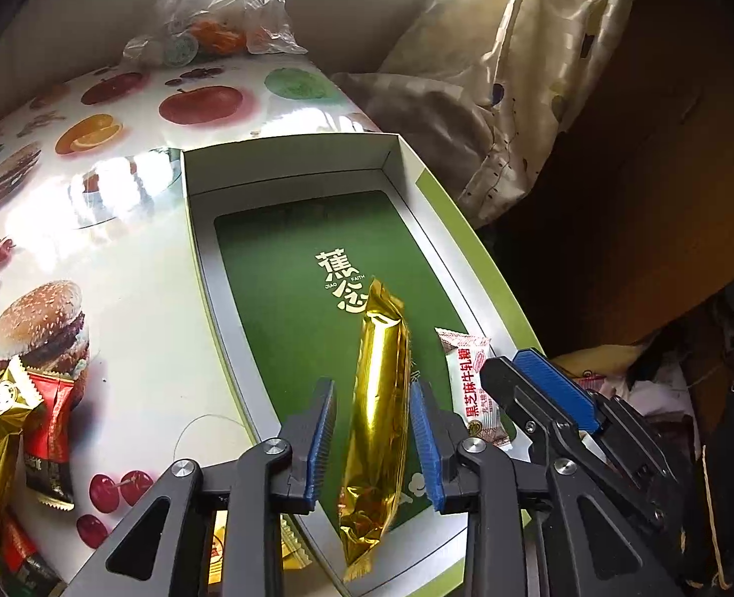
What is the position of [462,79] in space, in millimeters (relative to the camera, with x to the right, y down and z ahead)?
(177, -414, 453)

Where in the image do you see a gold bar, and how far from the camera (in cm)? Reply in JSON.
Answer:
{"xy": [377, 414], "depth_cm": 11.5}

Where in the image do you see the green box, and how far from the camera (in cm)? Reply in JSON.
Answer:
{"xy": [292, 173], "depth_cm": 18.4}

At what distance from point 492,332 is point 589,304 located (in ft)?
2.456

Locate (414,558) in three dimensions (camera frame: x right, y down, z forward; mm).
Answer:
(23, 126, 109)

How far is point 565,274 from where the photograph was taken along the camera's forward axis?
72.9cm

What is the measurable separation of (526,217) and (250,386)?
82.1 centimetres

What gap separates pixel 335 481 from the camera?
119 millimetres

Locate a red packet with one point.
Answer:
(50,424)

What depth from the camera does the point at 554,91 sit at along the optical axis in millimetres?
365

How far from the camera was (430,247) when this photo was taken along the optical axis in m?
0.201

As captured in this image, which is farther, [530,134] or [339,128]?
[530,134]

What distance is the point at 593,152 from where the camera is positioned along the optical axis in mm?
531

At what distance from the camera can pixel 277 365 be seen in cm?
13.5

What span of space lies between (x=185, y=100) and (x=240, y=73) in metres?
0.084

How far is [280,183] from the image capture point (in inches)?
7.19

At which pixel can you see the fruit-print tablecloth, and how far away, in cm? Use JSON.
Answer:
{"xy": [138, 284], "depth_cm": 12.9}

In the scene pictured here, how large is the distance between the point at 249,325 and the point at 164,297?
4.9 cm

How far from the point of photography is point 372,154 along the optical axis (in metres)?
0.207

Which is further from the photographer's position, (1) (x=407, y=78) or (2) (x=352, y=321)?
(1) (x=407, y=78)
